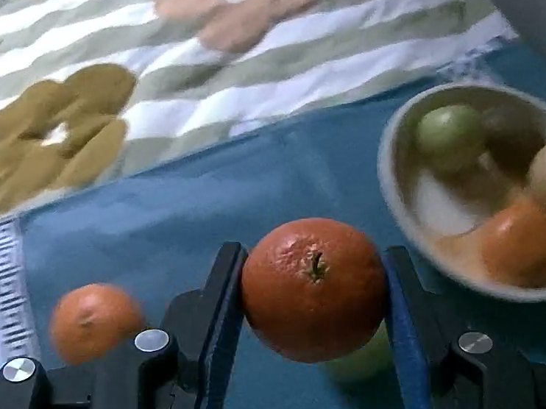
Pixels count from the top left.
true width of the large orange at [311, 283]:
33 millimetres
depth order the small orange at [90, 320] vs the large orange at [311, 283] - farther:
The small orange
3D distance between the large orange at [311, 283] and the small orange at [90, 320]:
180 millimetres
